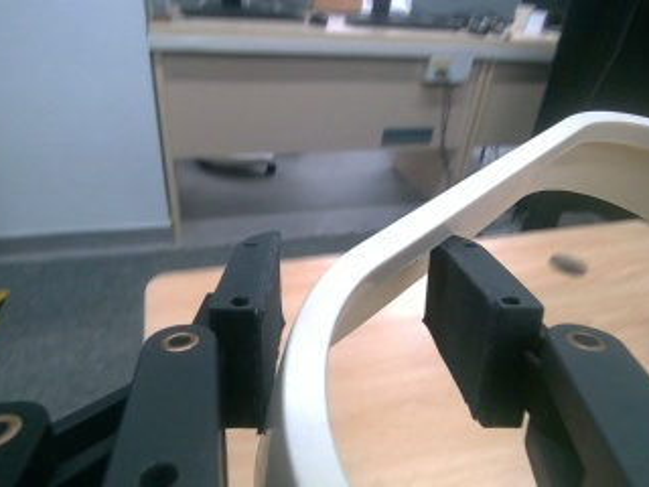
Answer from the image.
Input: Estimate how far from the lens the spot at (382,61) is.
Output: about 146 centimetres
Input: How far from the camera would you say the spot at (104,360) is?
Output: about 110 centimetres
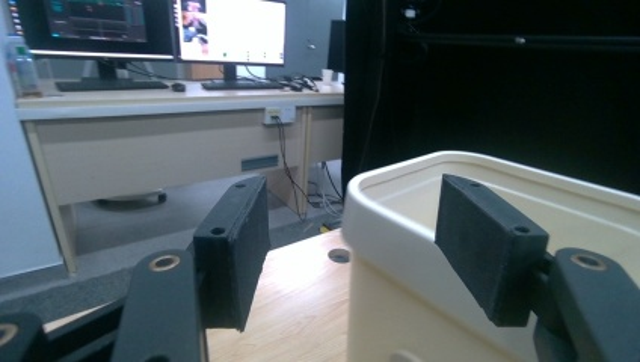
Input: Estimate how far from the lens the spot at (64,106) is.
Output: about 115 centimetres
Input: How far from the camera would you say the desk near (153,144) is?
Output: about 137 centimetres
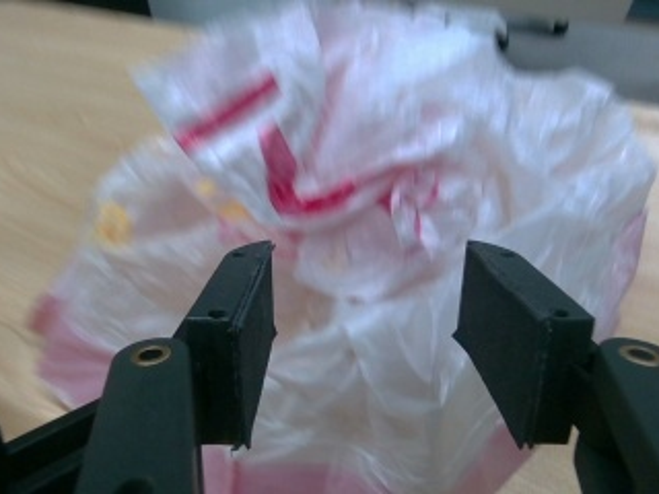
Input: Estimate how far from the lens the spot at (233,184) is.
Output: about 13 centimetres
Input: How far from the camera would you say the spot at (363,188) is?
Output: about 14 centimetres
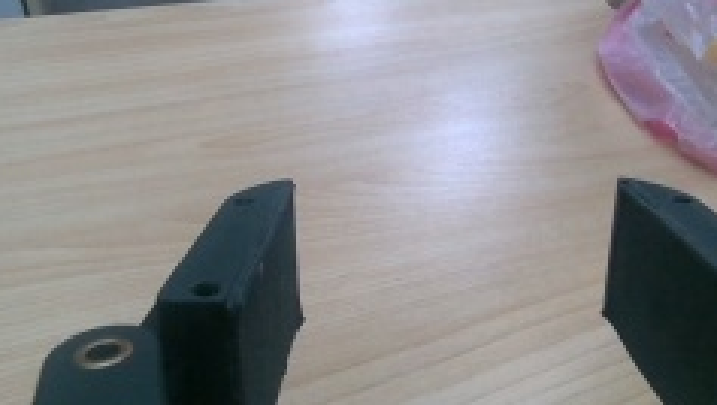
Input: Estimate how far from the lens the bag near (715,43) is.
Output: about 38 centimetres
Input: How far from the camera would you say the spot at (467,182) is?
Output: about 34 centimetres
